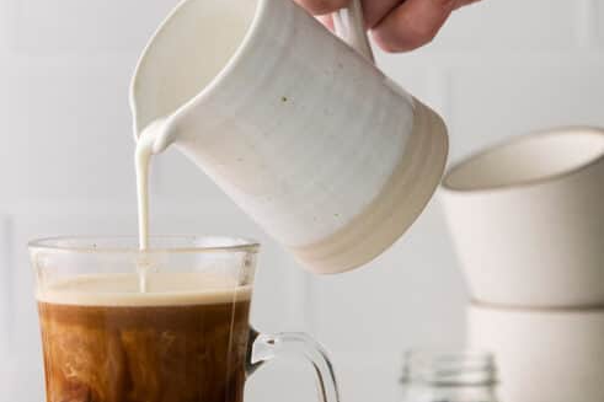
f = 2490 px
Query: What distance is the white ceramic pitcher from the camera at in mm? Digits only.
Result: 760
